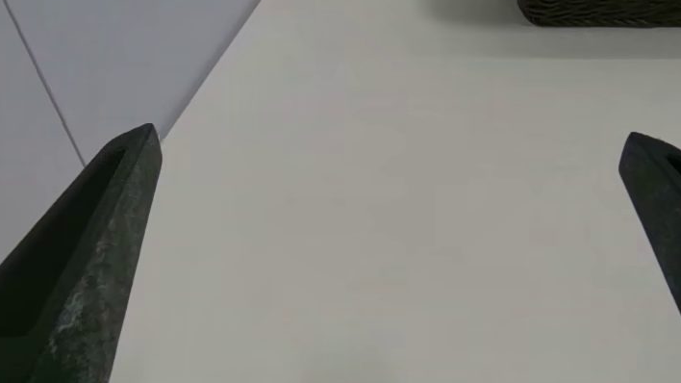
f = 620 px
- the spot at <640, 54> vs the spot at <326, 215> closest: the spot at <326, 215>
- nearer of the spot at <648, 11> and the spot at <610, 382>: the spot at <610, 382>
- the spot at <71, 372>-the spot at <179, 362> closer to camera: the spot at <71, 372>
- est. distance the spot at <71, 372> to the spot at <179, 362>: 24 cm
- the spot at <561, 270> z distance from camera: 32 cm
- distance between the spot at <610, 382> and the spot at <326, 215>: 17 cm
